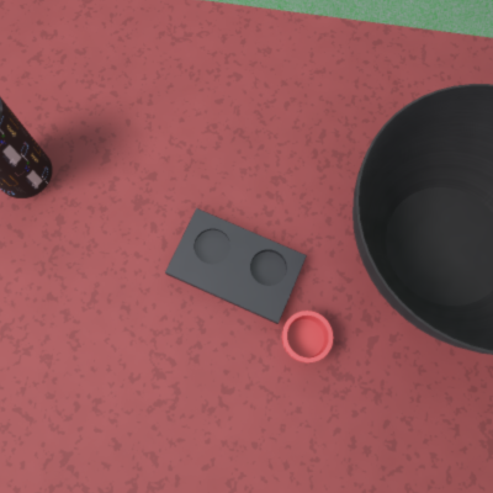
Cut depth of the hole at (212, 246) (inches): 0.2 inches
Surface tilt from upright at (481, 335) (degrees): 28°
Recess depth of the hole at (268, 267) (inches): 0.3 inches
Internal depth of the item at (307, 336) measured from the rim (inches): 0.8 inches
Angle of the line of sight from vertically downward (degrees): 14°
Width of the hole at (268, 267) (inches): 1.3 inches
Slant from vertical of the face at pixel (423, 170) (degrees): 38°
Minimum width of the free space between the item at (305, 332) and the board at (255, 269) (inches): 0.2 inches
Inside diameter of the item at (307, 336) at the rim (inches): 1.4 inches
